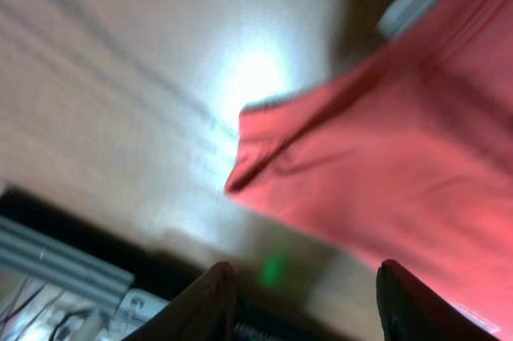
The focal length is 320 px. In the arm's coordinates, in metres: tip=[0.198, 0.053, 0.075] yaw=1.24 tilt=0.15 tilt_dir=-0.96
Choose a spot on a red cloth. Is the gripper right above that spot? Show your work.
Red cloth: at (439, 163)
Spot straight below the gripper: (319, 134)
Gap right in the picture ≈ 0.066 m
Gap up in the picture ≈ -0.012 m
Picture right, in the arm's axes = (cos(yaw), sin(yaw)) = (cos(1.24), sin(1.24)) = (0.325, 0.946)
Picture up, in the arm's axes = (-sin(yaw), cos(yaw)) = (-0.946, 0.325)
Move = gap right · picture right + gap up · picture up = 0.066 · (0.325, 0.946) + (-0.012) · (-0.946, 0.325) = (0.033, 0.059) m
Target = tip + move = (0.198, 0.053) + (0.033, 0.059) = (0.231, 0.112) m
Distance to move = √(0.033² + 0.059²) = 0.068 m
Lined up (within 0.02 m)? 0.068 ≥ 0.02, so no
